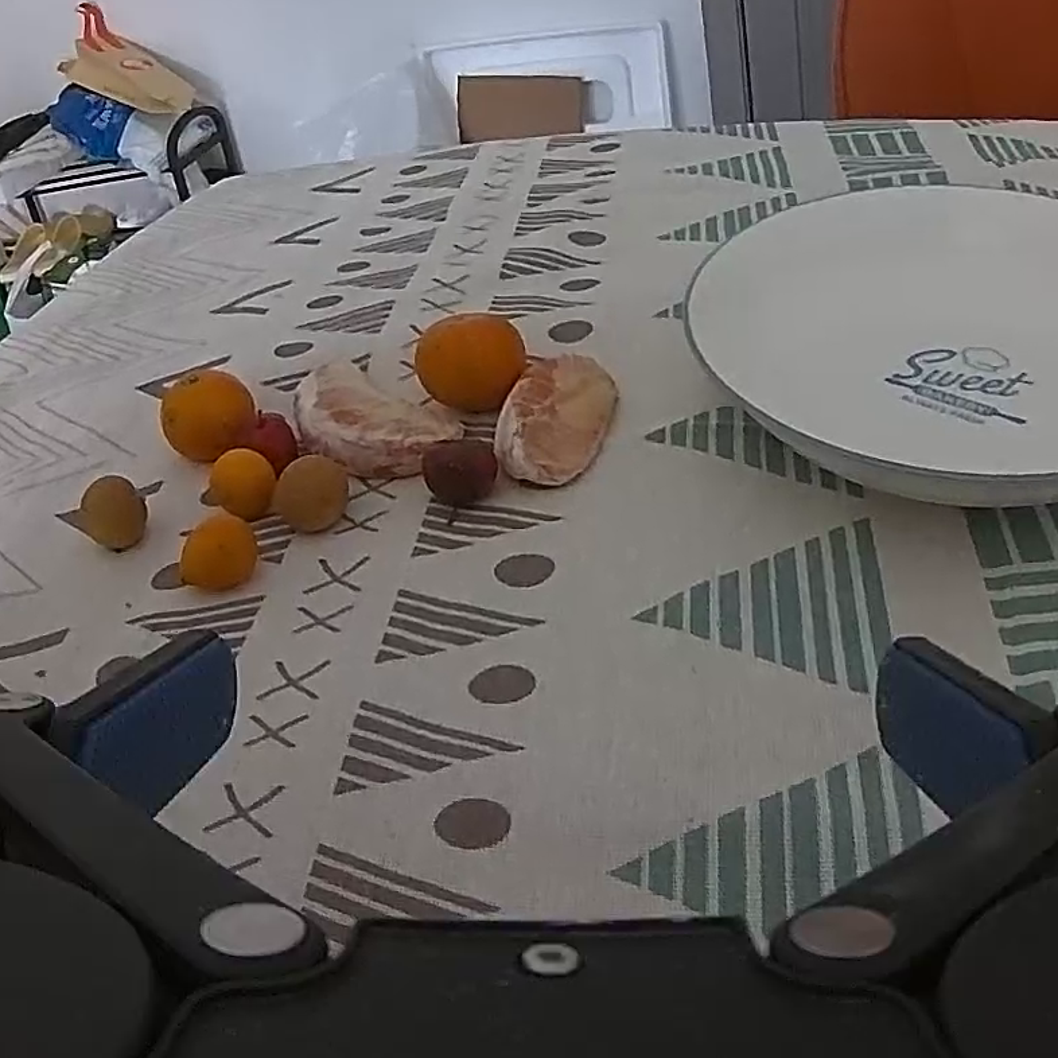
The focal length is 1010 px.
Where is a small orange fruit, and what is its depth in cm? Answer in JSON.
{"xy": [473, 360], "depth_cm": 37.1}
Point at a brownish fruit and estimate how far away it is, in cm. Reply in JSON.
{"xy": [458, 469], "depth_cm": 33.3}
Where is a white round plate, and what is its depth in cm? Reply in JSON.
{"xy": [937, 342], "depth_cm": 36.8}
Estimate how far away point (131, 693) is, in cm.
10.4
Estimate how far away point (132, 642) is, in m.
0.299
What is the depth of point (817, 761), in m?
0.231
